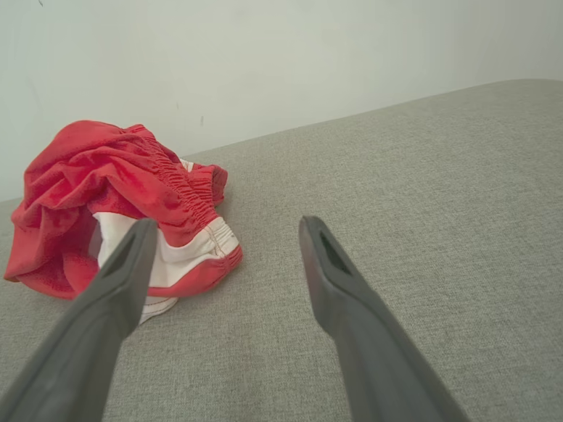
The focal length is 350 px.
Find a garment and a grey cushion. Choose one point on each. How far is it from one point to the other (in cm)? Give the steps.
Garment: at (106, 179), depth ≈ 21.4 cm
Grey cushion: at (506, 193), depth ≈ 25.3 cm
Gap across the image ≈ 27.3 cm
Depth gap = 25.3 - 21.4 = 3.9 cm
Straight-line distance = √(gap across the image² + depth gap²) = √(27.3² + 3.9²) = 27.6 cm
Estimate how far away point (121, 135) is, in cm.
23.6
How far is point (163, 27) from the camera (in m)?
0.58
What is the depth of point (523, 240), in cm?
21.7
